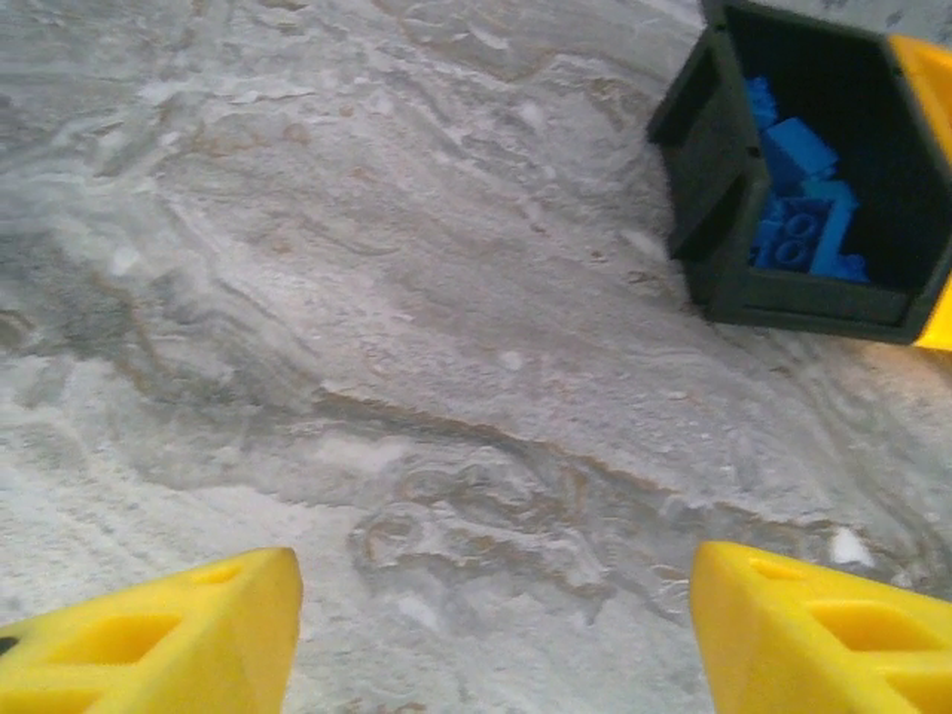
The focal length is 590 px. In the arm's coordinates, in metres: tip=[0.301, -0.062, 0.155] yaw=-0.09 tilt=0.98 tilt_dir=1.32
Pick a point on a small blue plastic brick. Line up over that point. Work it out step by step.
Small blue plastic brick: pixel (798, 156)
Spot straight below the gripper: (400, 639)
Error right in the picture ≈ 0.208 m
Error up in the picture ≈ 0.255 m
Picture right, in the arm's axes = (cos(yaw), sin(yaw)) = (cos(-0.09), sin(-0.09)) = (0.996, -0.090)
Picture up, in the arm's axes = (-sin(yaw), cos(yaw)) = (0.090, 0.996)
Move = error right * picture right + error up * picture up = 0.208 * (0.996, -0.090) + 0.255 * (0.090, 0.996) = (0.230, 0.235) m
Target = tip + move = (0.301, -0.062) + (0.230, 0.235) = (0.531, 0.173) m
Length of the move = sqrt(0.230^2 + 0.235^2) = 0.329 m
Already lined up (within 0.02 m)? 0.329 >= 0.02, so no
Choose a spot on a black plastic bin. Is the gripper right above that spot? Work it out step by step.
Black plastic bin: pixel (835, 75)
Spot straight below the gripper: (400, 639)
Error right in the picture ≈ 0.234 m
Error up in the picture ≈ 0.309 m
Picture right, in the arm's axes = (cos(yaw), sin(yaw)) = (cos(-0.09), sin(-0.09)) = (0.996, -0.090)
Picture up, in the arm's axes = (-sin(yaw), cos(yaw)) = (0.090, 0.996)
Move = error right * picture right + error up * picture up = 0.234 * (0.996, -0.090) + 0.309 * (0.090, 0.996) = (0.261, 0.287) m
Target = tip + move = (0.301, -0.062) + (0.261, 0.287) = (0.562, 0.225) m
Length of the move = sqrt(0.261^2 + 0.287^2) = 0.388 m
Lined up (within 0.02 m)? 0.388 >= 0.02, so no
